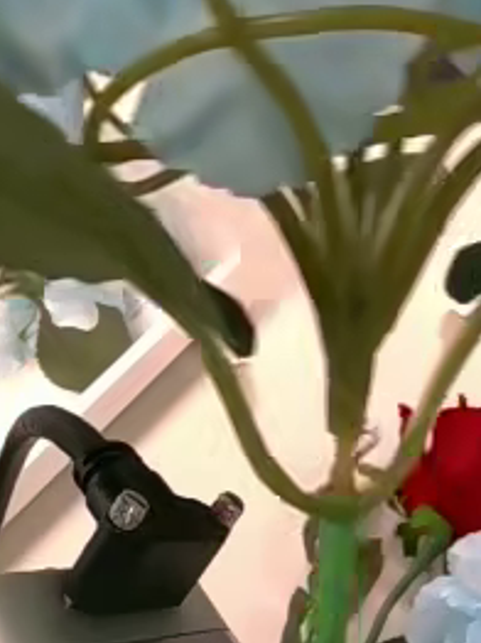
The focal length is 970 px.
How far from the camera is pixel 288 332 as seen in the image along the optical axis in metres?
0.609

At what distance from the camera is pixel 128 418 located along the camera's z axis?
60.9 centimetres

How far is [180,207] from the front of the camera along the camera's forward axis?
655mm

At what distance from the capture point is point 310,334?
1.966 ft

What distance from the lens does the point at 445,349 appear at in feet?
1.758

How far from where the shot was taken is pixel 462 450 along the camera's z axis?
1.373 ft

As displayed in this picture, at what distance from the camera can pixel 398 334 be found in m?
0.572
